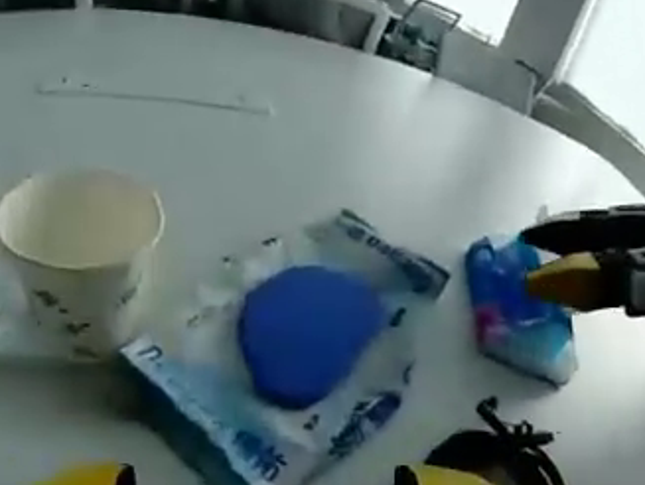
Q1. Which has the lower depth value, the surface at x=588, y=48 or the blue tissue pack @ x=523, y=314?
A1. I'd say the blue tissue pack @ x=523, y=314.

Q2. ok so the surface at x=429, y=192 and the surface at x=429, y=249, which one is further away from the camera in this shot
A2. That's the surface at x=429, y=192.

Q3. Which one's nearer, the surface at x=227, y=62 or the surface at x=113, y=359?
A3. That would be the surface at x=113, y=359.

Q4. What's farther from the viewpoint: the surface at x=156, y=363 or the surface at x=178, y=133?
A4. It's the surface at x=178, y=133.

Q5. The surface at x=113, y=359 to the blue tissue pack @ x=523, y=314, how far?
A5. Close to 29.0 centimeters.

